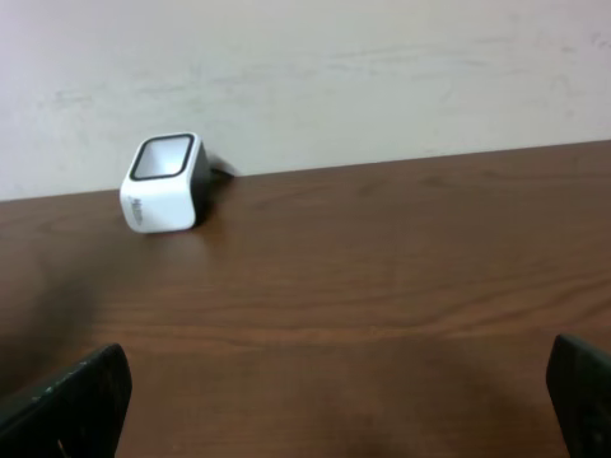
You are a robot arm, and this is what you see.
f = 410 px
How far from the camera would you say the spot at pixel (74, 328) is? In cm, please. 38.0
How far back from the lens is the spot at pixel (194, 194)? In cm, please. 48.6
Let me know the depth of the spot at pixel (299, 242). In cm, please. 43.9
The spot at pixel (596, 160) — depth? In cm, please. 49.0
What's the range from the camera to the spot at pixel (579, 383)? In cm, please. 8.0
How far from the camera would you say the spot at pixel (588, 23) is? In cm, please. 46.7
